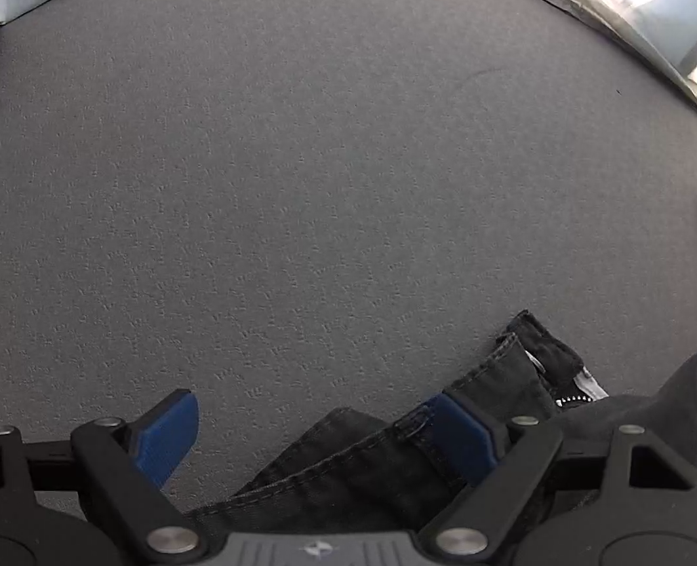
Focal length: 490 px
Q1. Find the real distance, not the image one, between the point at (x=67, y=73) and the point at (x=90, y=111).
A1. 4 cm or so.

Q2. Find the real distance, not the image one, between the point at (x=46, y=87) and the point at (x=80, y=57).
A2. 3 cm or so.

Q3. Find the real distance, not the image one, between the point at (x=456, y=397) and the point at (x=76, y=447).
A3. 10 cm or so.

Q4. For this image, is the camera closer to the point at (x=76, y=447) or not, when compared with the point at (x=90, y=111)?
A4. Yes.

Q5. Please tell me whether the point at (x=456, y=397) or the point at (x=80, y=57) is farther from the camera.
A5. the point at (x=80, y=57)

Q6. How far off is the point at (x=577, y=274) from whoever took this picture?
A6. 25 cm or so.

Q7. Find the distance between the point at (x=67, y=73) and the camera.
A7. 23 cm.

